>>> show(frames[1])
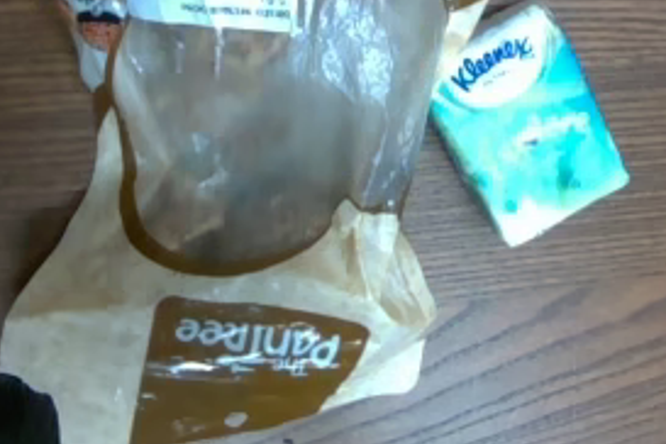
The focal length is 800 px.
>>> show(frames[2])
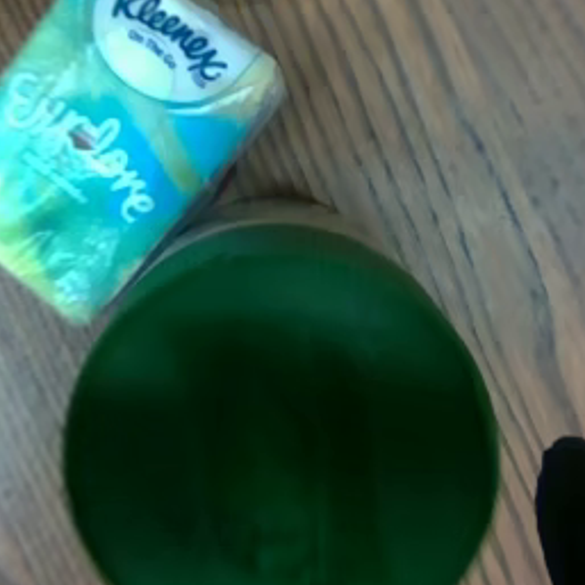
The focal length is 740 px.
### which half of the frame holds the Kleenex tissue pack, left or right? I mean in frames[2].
Left.

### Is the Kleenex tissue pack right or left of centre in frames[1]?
Right.

